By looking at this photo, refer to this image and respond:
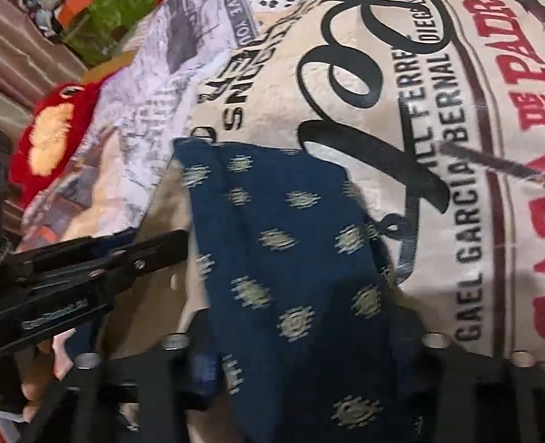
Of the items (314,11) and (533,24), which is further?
(314,11)

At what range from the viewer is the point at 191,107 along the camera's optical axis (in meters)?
0.248

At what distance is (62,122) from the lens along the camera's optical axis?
47.2 centimetres

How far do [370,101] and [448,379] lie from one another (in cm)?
13.0

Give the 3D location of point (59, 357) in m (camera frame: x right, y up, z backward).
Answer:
(-0.279, -0.178, -0.300)

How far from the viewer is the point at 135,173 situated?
319mm

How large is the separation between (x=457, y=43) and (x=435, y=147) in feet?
0.230

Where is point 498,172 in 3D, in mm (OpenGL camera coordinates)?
(103, 22, -113)

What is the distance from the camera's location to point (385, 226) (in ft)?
0.486

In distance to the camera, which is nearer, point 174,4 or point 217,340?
point 217,340

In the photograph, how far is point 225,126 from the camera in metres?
0.208

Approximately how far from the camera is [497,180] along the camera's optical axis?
0.372ft

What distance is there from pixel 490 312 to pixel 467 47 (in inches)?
5.58

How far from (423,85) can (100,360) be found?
0.174 metres

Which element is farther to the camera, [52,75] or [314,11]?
[52,75]

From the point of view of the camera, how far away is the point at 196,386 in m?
0.076

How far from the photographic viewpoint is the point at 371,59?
0.475 feet
